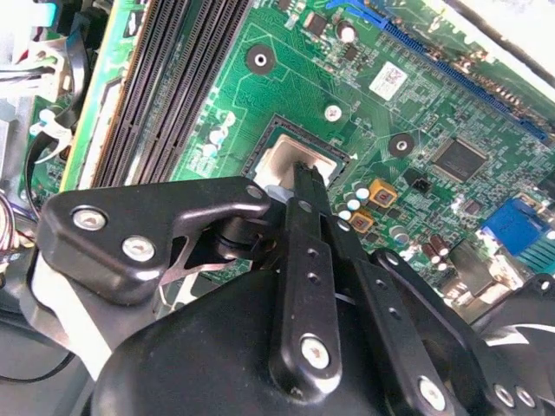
Question: Estimate the distance from the camera to pixel (39, 302). Report lengths in m. Answer in JSON.
Answer: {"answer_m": 0.08}

Question: So how far is pixel (62, 55) from pixel (39, 302) in m? Answer in JSON.
Answer: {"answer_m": 0.09}

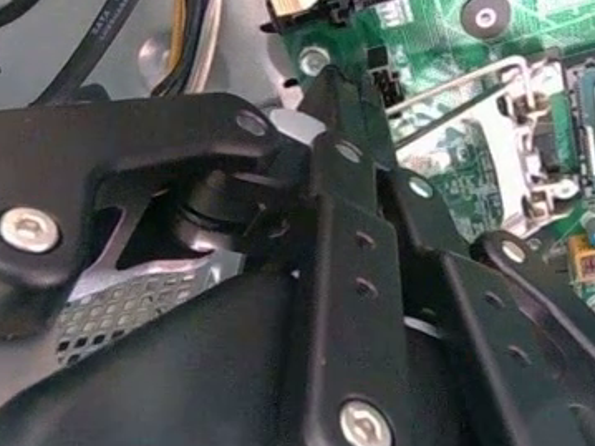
Question: Estimate the distance from the camera to pixel (420, 398). Report lengths in m. Answer in JSON.
Answer: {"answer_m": 0.08}

Question: So how far is pixel (231, 164) from pixel (420, 398) in m? Answer in JSON.
Answer: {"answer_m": 0.05}

